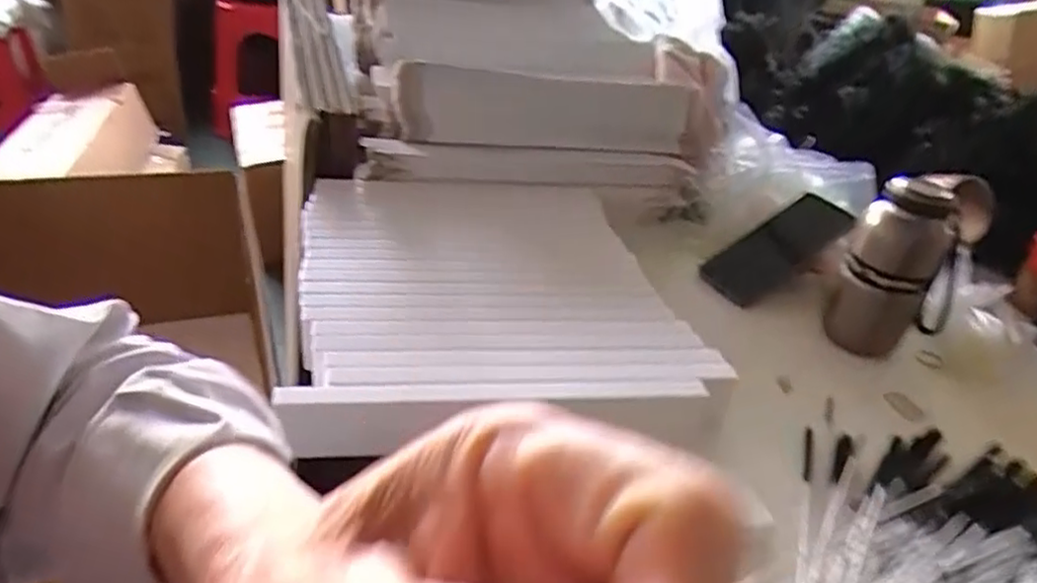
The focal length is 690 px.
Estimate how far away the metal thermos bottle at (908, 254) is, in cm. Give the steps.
Edge pixels: (949, 174), (866, 358)
Actual size ≈ 18.7 cm
Size in pixels = √((949 − 866)² + (358 − 174)²) = 202 px
Depth = focal length × actual size ÷ size in pixels = 690 × 18.7 ÷ 202 = 63.9 cm
